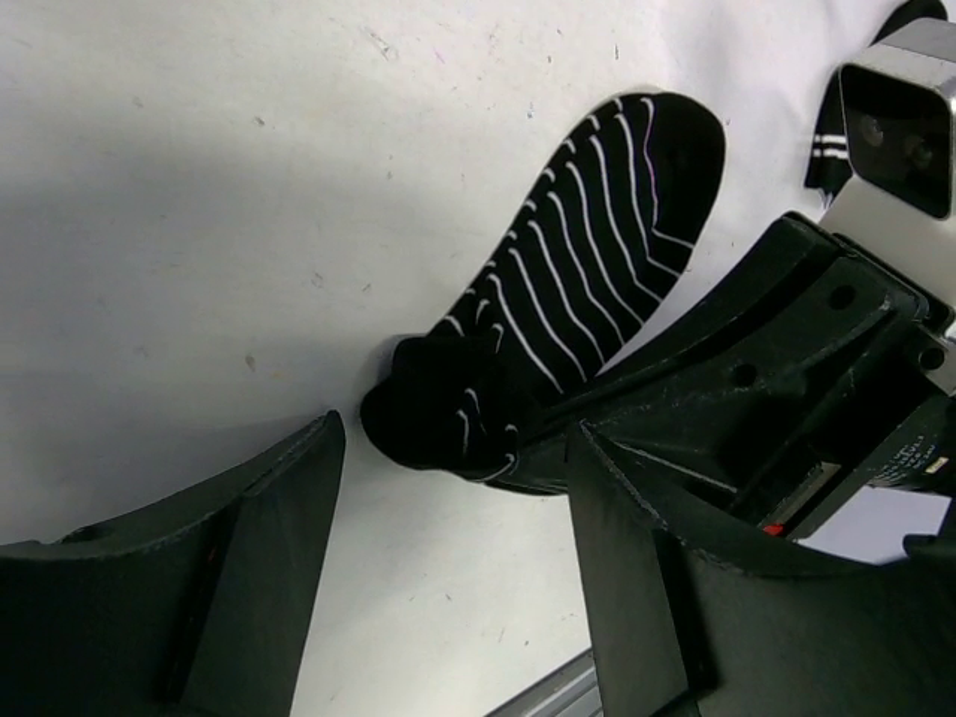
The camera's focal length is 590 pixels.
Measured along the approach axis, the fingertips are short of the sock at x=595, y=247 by 84 mm.
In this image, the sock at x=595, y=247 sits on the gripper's right.
